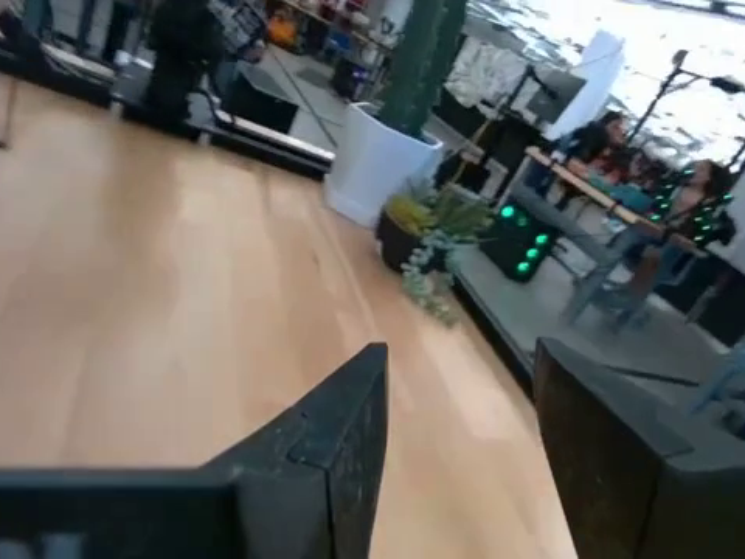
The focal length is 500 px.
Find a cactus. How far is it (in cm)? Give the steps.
Location: (433, 25)
Edges: (394, 54), (447, 71)
Span in pixels = sqrt((447 - 394)^2 + (71 - 54)^2) = 56 px
Physical span: about 7.0 cm
Distance from the camera = focal length * physical span / span in pixels = 500 * 7.0 / 56 = 62.5 cm
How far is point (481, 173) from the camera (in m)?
3.698
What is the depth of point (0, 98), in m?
0.484
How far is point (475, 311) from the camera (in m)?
0.611
